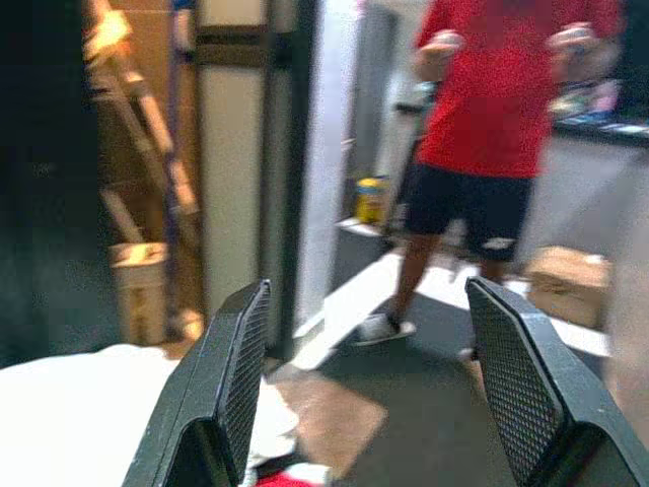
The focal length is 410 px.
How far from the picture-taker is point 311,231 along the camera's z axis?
1.18 meters

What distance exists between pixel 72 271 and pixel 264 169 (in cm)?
60.9

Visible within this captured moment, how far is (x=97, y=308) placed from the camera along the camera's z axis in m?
0.46

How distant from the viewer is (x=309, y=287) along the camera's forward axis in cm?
125.2

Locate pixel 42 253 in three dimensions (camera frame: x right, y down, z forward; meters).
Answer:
(-0.272, 0.013, 0.395)

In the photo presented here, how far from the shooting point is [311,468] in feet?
1.26

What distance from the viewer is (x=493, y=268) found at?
3.916 ft

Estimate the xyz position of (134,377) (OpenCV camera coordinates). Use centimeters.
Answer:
(-18.5, 13.6, 40.2)

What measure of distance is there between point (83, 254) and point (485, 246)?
1.01 meters

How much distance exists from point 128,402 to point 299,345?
92.5cm

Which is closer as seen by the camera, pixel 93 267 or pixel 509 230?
pixel 93 267

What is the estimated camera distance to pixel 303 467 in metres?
0.39

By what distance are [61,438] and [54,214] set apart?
20.3 cm

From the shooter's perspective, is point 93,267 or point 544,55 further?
point 544,55

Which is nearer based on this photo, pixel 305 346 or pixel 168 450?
pixel 168 450

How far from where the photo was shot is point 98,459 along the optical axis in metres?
0.31

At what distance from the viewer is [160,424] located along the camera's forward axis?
0.218 feet
